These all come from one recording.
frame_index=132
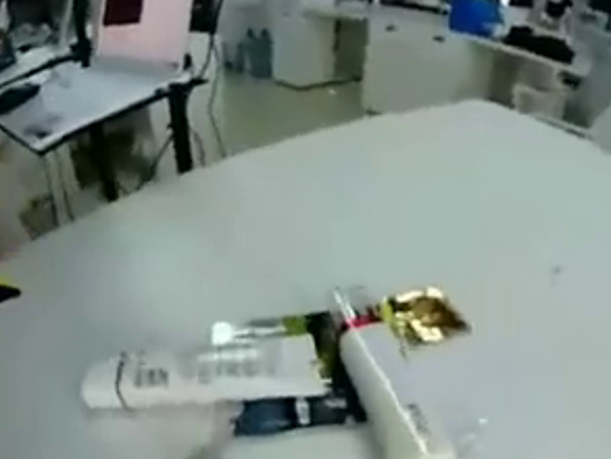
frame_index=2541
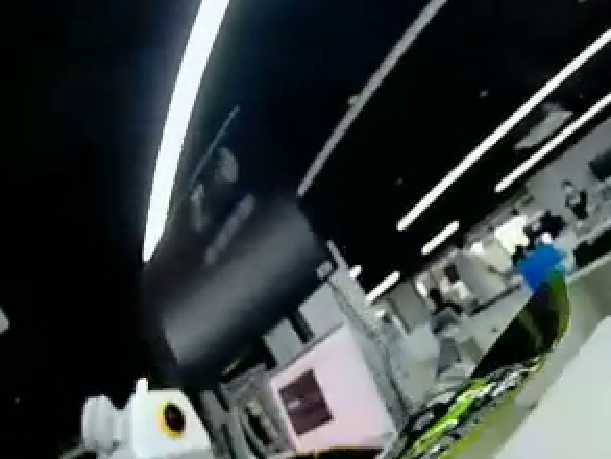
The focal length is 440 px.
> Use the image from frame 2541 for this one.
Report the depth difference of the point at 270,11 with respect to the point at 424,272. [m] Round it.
-3.05 meters
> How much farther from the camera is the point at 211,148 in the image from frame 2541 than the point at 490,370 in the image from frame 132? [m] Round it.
0.51 meters
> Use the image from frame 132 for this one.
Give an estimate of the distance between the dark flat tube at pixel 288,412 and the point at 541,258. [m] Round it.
0.35 meters
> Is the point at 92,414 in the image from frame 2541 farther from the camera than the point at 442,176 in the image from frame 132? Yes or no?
no
